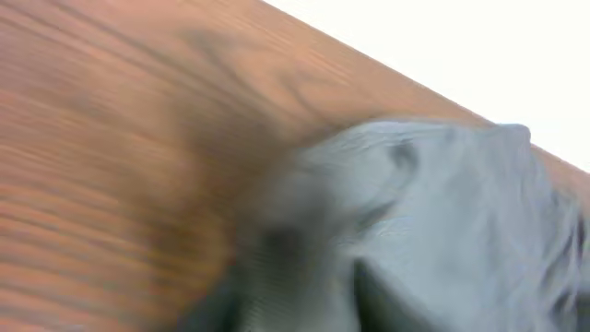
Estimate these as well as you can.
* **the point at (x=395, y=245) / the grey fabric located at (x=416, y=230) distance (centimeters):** 3
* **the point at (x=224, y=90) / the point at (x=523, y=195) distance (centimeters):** 40
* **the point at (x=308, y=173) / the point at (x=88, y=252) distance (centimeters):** 17
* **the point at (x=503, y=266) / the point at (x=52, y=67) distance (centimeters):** 45
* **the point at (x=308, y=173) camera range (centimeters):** 26
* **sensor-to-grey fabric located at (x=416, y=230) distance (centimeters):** 28
